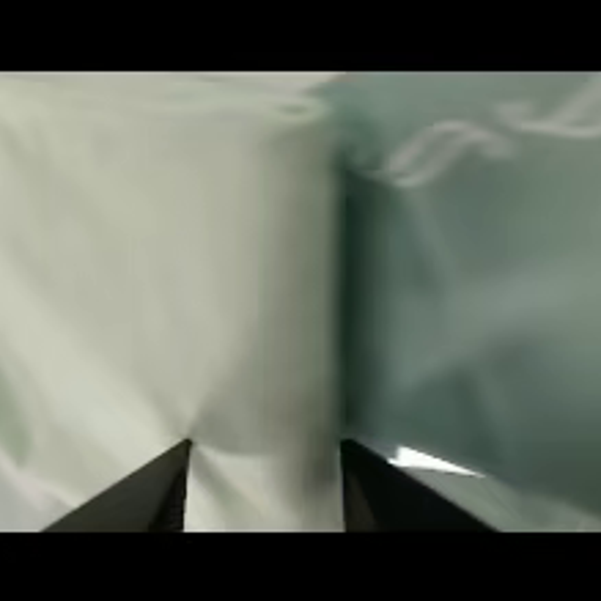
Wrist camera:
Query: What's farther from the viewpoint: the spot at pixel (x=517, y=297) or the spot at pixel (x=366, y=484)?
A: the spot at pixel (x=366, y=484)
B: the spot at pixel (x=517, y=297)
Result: A: the spot at pixel (x=366, y=484)
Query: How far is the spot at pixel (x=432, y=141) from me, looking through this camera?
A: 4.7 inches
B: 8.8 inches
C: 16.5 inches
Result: A: 4.7 inches
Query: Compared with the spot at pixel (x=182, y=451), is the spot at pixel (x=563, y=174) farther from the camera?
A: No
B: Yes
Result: A: No
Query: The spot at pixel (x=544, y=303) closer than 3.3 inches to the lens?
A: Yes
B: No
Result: B: No
